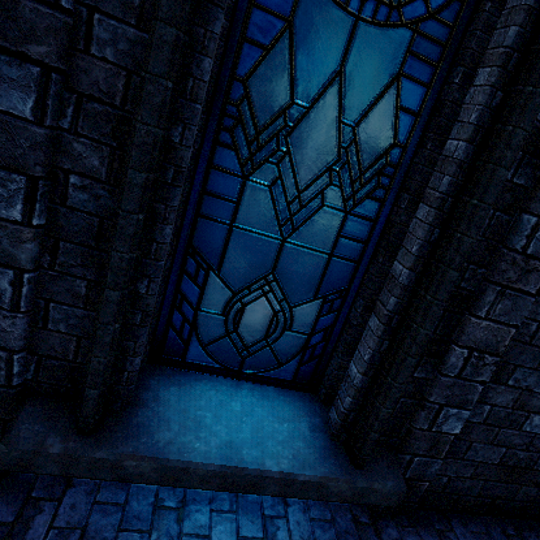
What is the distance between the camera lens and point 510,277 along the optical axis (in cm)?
259

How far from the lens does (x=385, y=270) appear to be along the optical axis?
9.43 feet

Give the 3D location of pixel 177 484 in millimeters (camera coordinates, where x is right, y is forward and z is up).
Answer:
(-540, 2480, -1287)

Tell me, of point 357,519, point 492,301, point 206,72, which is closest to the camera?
point 206,72

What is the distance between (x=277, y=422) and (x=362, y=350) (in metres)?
0.80

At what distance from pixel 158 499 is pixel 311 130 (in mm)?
2644

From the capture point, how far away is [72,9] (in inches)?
77.9

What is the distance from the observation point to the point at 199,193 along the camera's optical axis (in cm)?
270

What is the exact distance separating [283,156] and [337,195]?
0.44 metres

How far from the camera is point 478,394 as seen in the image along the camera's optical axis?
2.90m

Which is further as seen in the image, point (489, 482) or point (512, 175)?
point (489, 482)

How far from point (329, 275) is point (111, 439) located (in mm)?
1714

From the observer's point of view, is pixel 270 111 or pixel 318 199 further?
pixel 318 199

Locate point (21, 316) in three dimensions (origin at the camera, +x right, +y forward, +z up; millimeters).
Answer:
(-1306, 2374, -261)

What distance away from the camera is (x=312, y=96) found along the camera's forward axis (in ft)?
8.42

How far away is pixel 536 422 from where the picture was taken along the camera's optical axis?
315 cm

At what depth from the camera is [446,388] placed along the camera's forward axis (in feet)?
9.33

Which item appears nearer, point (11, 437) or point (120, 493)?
point (11, 437)

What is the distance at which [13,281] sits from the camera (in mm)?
2308

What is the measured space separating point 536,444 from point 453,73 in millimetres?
3017

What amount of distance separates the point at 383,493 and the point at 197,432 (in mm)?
1337

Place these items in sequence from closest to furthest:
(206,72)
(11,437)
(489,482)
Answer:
(206,72) → (11,437) → (489,482)

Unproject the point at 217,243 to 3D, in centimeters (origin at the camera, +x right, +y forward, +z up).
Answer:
(-33, 282, 16)
